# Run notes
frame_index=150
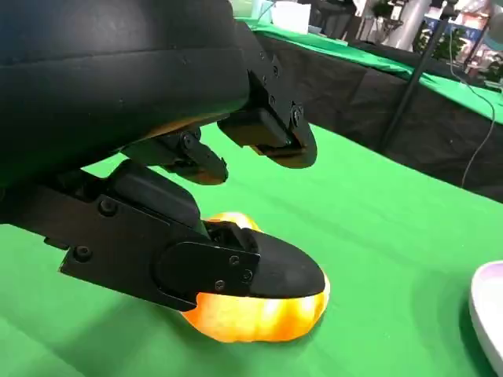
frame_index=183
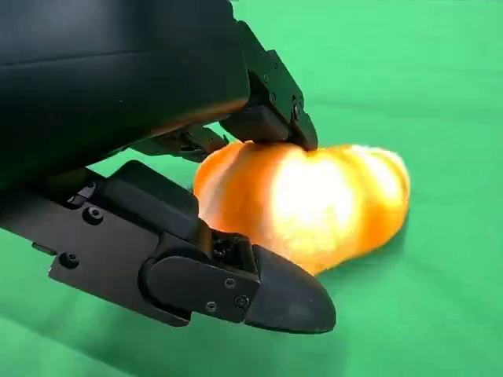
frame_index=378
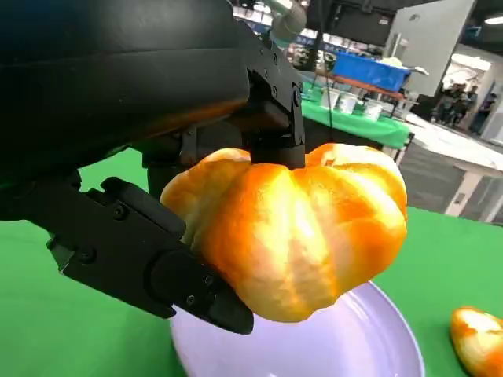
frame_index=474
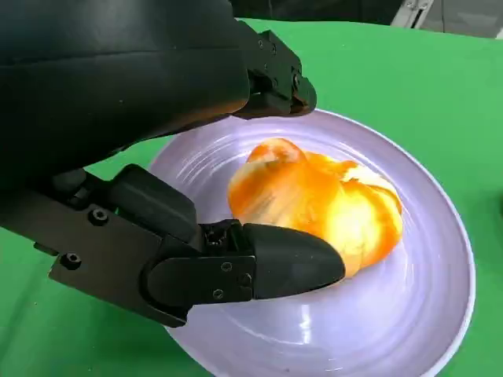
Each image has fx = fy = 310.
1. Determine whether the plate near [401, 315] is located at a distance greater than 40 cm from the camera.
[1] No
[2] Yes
[1] No
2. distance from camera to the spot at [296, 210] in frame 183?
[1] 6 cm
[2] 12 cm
[2] 12 cm
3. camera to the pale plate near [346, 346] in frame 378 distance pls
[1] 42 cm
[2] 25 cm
[2] 25 cm
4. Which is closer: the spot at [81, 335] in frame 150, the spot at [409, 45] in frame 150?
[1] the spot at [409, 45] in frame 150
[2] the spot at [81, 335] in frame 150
[2] the spot at [81, 335] in frame 150
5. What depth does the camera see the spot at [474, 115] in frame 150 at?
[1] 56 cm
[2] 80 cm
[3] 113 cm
[2] 80 cm
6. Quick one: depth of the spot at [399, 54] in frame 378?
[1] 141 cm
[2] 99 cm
[1] 141 cm
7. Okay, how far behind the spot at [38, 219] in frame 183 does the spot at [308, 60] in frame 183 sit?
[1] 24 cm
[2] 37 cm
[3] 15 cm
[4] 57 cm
[1] 24 cm
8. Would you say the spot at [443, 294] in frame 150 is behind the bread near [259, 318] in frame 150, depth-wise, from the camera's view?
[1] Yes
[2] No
[1] Yes
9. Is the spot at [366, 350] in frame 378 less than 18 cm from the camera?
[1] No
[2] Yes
[1] No
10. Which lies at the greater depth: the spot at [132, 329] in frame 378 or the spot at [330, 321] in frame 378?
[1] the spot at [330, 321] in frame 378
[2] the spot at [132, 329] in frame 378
[1] the spot at [330, 321] in frame 378
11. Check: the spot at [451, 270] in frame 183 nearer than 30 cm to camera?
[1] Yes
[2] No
[1] Yes
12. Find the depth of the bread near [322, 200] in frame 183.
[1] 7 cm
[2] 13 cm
[2] 13 cm
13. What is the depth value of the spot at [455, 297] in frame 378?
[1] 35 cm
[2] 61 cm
[1] 35 cm
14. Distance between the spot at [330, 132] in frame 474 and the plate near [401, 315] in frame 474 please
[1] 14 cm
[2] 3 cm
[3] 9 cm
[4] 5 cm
[1] 14 cm
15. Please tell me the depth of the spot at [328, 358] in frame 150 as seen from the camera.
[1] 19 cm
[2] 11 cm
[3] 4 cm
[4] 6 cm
[1] 19 cm
